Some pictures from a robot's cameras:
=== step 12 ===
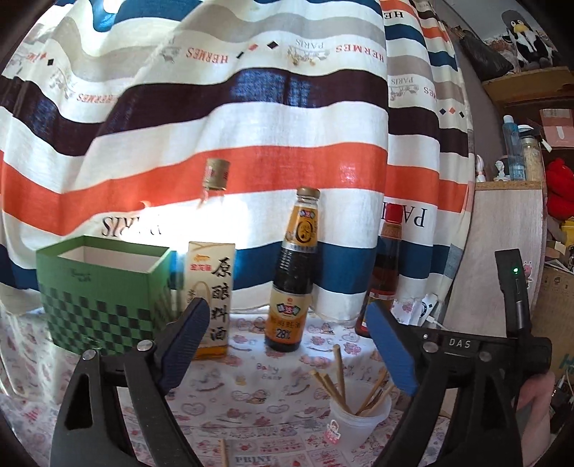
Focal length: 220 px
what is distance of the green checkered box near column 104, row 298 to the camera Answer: 6.6 inches.
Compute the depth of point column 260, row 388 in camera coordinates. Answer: 10.3 inches.
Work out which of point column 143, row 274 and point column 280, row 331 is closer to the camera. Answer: Point column 143, row 274.
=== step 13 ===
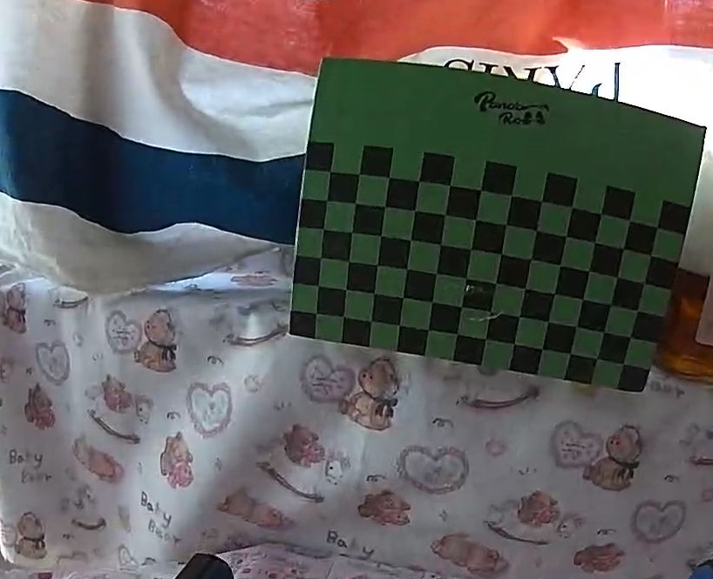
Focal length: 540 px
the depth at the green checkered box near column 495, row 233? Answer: 9.0 inches.
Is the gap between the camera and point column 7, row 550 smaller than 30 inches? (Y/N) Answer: Y.
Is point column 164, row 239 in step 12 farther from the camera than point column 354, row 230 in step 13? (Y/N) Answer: Y.
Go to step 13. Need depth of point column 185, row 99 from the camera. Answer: 11.8 inches.
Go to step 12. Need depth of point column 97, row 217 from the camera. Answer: 9.9 inches.
